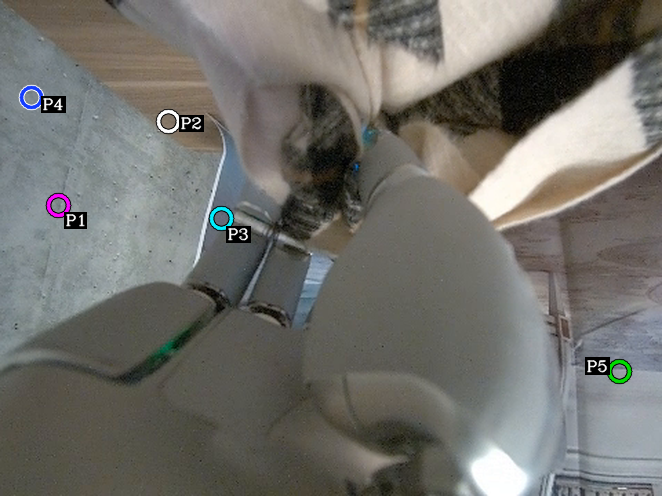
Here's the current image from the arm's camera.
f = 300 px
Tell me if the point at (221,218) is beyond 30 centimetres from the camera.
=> Yep
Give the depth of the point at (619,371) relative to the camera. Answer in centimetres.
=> 29.6 centimetres
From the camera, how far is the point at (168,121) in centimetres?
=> 51.4 centimetres
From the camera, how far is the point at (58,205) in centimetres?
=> 40.4 centimetres
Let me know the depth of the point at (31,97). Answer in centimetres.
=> 37.2 centimetres
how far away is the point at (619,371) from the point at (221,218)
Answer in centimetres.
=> 52.5 centimetres
